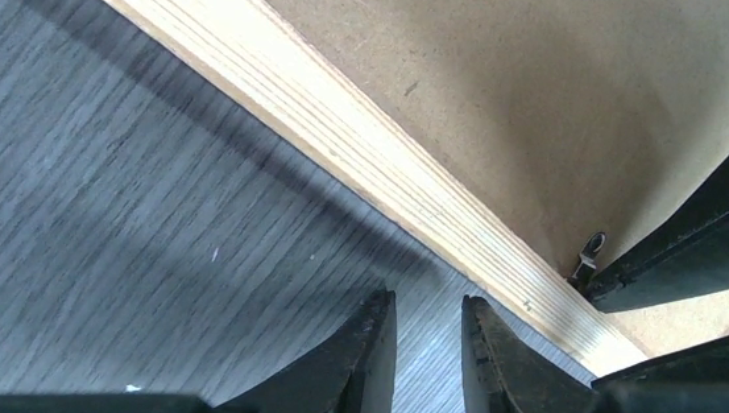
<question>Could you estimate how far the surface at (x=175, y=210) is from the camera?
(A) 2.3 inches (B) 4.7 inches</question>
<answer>(B) 4.7 inches</answer>
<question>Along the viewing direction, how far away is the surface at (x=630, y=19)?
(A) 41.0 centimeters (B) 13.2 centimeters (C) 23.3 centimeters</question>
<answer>(B) 13.2 centimeters</answer>
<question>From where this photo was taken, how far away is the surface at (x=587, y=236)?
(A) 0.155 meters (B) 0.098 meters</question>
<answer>(A) 0.155 meters</answer>
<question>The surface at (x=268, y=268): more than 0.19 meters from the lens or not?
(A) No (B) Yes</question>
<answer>(A) No</answer>
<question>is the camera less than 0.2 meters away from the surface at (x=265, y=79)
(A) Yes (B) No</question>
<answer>(A) Yes</answer>
